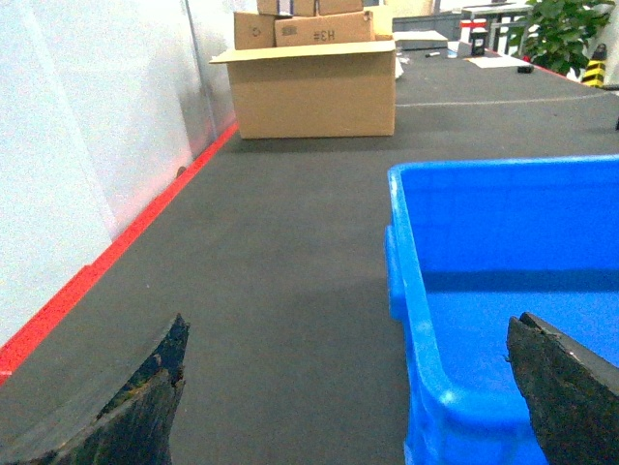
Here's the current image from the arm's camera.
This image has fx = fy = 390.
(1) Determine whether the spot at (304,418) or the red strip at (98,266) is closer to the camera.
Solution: spot at (304,418)
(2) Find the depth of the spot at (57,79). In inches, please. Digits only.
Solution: 24.0
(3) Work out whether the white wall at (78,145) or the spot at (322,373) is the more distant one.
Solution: white wall at (78,145)
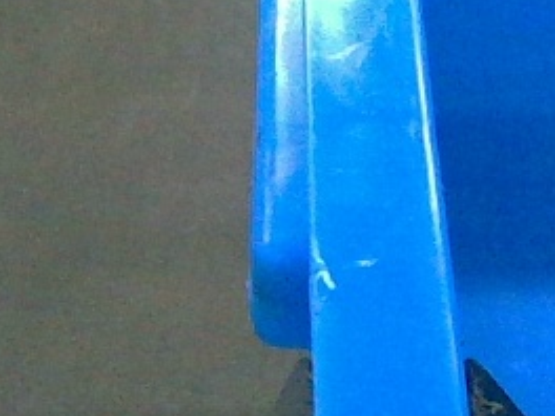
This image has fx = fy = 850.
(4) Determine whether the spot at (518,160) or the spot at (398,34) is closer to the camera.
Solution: spot at (398,34)
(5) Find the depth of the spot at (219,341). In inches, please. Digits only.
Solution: 19.1
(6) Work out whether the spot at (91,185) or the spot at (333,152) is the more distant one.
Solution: spot at (91,185)
